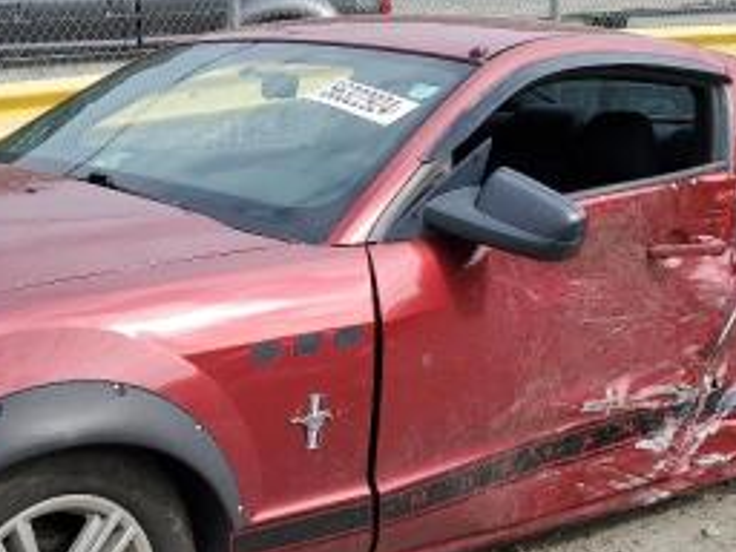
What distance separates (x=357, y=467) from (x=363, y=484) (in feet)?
0.16

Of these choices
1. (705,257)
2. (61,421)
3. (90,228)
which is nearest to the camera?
(61,421)

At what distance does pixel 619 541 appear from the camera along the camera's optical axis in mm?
4303

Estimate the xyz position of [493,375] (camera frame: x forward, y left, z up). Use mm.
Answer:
(3556, -287, -232)

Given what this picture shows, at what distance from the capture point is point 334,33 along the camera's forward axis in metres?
4.22

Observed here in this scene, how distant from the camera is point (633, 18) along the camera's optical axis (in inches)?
485

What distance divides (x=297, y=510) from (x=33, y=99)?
15.3 feet

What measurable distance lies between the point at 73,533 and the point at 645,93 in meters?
2.22

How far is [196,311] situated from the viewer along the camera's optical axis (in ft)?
9.90

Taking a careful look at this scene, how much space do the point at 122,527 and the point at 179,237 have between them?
0.69 meters

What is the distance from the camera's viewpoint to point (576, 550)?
13.9 feet

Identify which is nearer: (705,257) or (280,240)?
(280,240)

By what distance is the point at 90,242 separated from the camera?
3165 mm

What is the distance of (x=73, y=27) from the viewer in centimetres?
1211

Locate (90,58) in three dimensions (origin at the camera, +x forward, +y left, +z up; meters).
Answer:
(11.86, 2.19, 1.72)

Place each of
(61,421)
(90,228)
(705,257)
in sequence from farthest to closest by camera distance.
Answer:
(705,257), (90,228), (61,421)

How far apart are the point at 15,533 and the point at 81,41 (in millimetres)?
9426

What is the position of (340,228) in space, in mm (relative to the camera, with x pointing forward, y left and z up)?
(3350, 62, 104)

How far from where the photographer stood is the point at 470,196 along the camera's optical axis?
11.4 ft

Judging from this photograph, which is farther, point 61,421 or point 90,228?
point 90,228

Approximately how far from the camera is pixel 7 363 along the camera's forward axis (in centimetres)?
270

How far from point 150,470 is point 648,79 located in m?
2.03

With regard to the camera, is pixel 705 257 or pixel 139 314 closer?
pixel 139 314
